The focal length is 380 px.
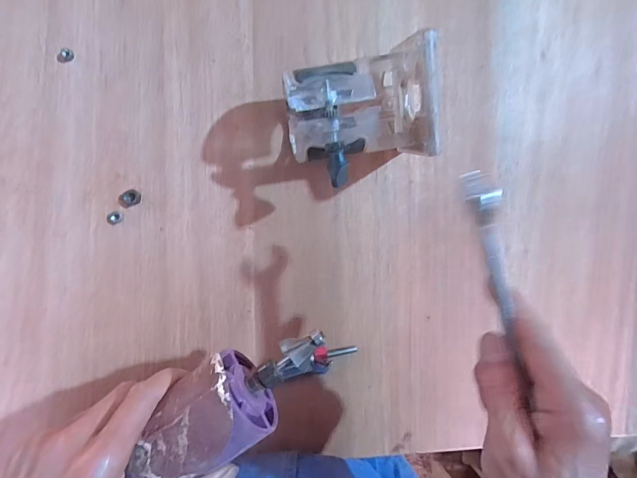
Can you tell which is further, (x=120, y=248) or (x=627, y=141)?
(x=627, y=141)

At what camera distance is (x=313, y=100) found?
0.873 feet

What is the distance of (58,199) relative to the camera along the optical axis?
319 millimetres

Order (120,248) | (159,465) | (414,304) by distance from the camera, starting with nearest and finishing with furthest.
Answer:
(159,465), (120,248), (414,304)

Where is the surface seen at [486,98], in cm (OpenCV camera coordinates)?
(16.1, -13.4, 35.8)

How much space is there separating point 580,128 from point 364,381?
329 millimetres

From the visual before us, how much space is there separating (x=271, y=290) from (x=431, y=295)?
156mm

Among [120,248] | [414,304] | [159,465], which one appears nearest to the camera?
[159,465]

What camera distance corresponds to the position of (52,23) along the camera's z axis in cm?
30.8

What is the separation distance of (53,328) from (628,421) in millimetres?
591

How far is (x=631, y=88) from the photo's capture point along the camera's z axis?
375mm

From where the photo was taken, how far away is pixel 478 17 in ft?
1.148

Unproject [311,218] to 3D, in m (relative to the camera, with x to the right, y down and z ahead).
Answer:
(-0.007, -0.019, 0.347)

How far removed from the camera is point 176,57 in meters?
0.321

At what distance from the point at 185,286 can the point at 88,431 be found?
0.137m

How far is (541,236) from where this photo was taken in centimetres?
38.0

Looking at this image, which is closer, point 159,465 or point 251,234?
point 159,465

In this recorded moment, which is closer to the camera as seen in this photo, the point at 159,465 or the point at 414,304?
the point at 159,465

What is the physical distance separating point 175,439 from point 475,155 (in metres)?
0.341

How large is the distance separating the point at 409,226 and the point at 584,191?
0.618 feet

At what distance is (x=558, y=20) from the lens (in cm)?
35.9

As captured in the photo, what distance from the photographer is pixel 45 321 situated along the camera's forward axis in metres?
0.325

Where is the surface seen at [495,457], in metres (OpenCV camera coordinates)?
(0.094, 0.116, 0.199)
